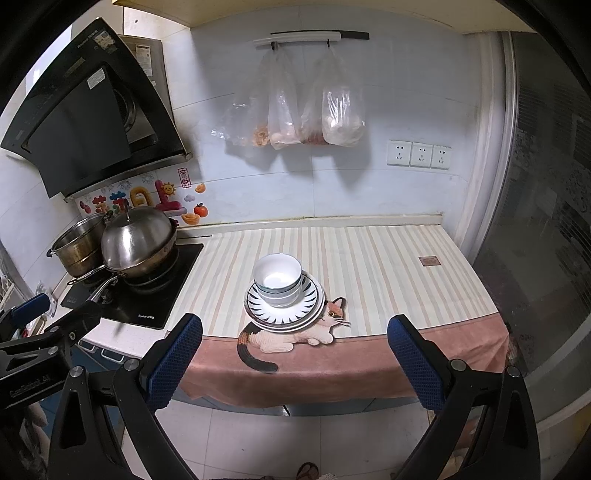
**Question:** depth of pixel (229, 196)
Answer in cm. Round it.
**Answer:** Close to 78 centimeters.

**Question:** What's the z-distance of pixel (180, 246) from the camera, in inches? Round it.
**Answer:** Pixel (180, 246) sits about 33 inches away.

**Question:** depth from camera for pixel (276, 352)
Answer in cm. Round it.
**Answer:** Estimated at 47 centimeters.

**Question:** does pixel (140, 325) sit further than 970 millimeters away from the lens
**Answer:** No.

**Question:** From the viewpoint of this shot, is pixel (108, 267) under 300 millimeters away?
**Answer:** No.

